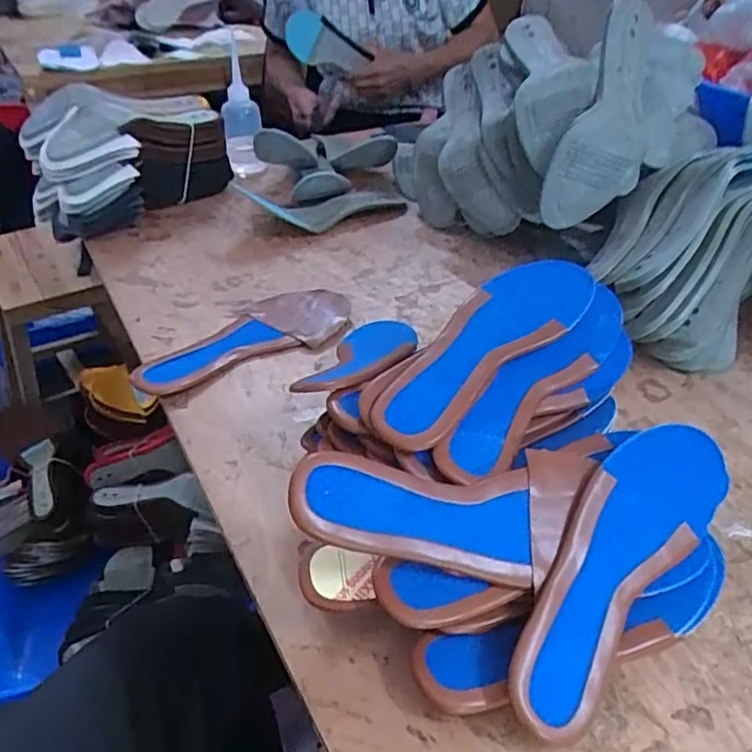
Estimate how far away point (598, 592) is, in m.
0.372
